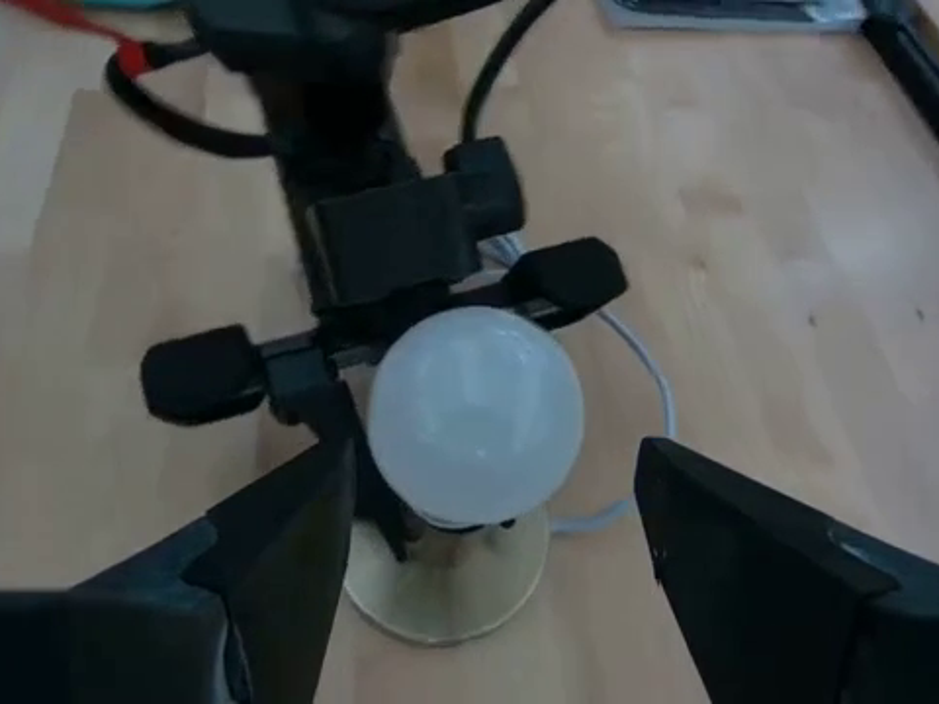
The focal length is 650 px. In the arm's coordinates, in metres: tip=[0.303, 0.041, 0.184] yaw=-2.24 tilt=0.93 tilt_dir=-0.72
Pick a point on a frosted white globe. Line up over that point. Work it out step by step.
Frosted white globe: pixel (474, 407)
Where the gripper would land: (426, 646)
Offset right in the image ≈ 0.002 m
Offset up in the image ≈ 0.033 m
Image right, in the arm's axes = (cos(yaw), sin(yaw)) = (cos(-2.24), sin(-2.24)) = (-0.620, -0.784)
Image up, in the arm's axes = (-sin(yaw), cos(yaw)) = (0.784, -0.620)
Move = offset right × image right + offset up × image up = 0.002 × (-0.620, -0.784) + 0.033 × (0.784, -0.620) = (0.025, -0.022) m
Goal = tip + move = (0.303, 0.041) + (0.025, -0.022) = (0.328, 0.019) m
Distance to move = √(0.025² + (-0.022)²) = 0.033 m
Lined up before the move (within 0.02 m)? 0.033 ≥ 0.02, so no
